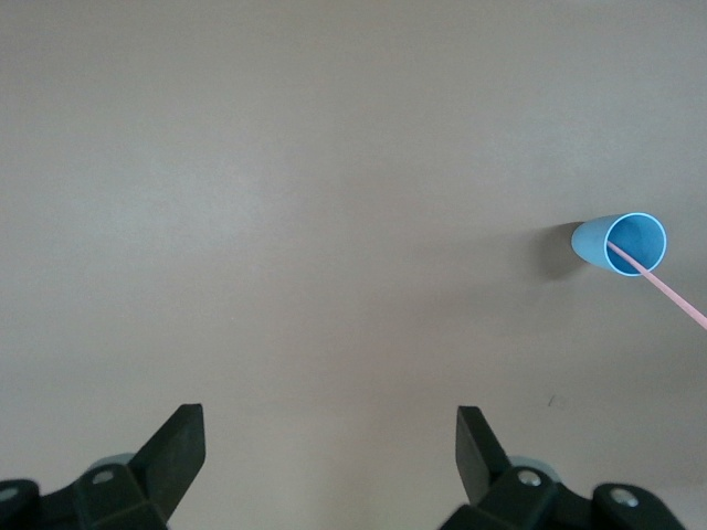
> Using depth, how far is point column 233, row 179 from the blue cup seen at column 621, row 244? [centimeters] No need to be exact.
55 cm
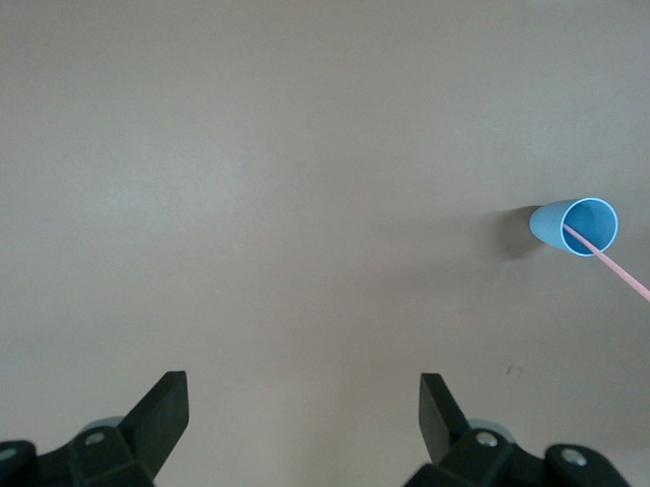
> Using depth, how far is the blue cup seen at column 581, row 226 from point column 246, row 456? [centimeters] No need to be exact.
65 cm
